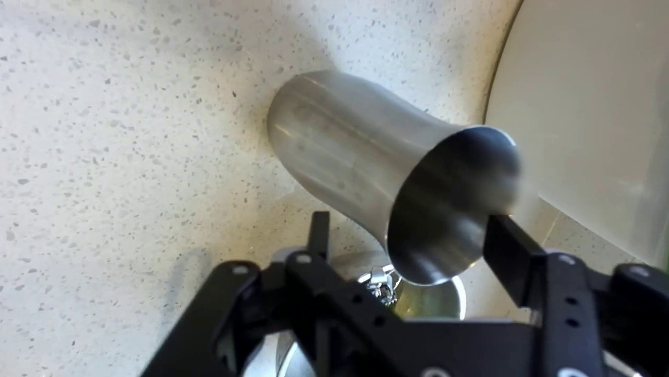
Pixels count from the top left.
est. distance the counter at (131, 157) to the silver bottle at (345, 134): 146mm
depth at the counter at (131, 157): 249mm
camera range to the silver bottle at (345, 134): 202mm
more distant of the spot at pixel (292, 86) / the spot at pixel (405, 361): The spot at pixel (292, 86)
